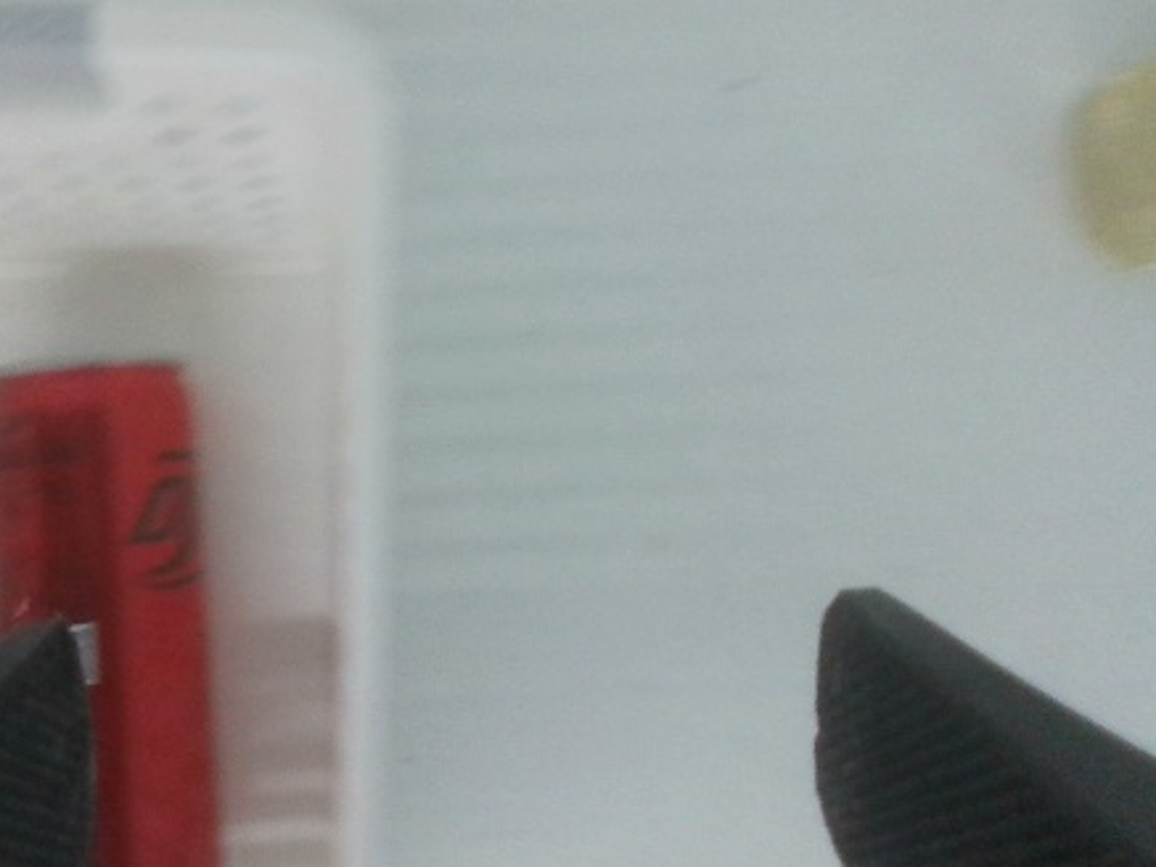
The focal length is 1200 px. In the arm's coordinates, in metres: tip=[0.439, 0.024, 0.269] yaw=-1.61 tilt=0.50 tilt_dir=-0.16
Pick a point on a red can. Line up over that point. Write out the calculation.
Red can: at (96, 588)
Going straight down, the gripper lands at: (398, 602)
Gap right in the image ~ -0.073 m
Gap up in the image ~ 0.009 m
Image right, in the arm's axes = (cos(yaw), sin(yaw)) = (cos(-1.61), sin(-1.61)) = (-0.039, -0.999)
Image up, in the arm's axes = (-sin(yaw), cos(yaw)) = (0.999, -0.039)
Move = gap right * image right + gap up * image up = -0.073 * (-0.039, -0.999) + 0.009 * (0.999, -0.039) = (0.012, 0.073) m
New position = tip + move = (0.439, 0.024) + (0.012, 0.073) = (0.451, 0.097) m
Distance to move = sqrt(0.012**2 + 0.073**2) = 0.074 m
Already lined up (within 0.02 m)? 0.074 >= 0.02, so no
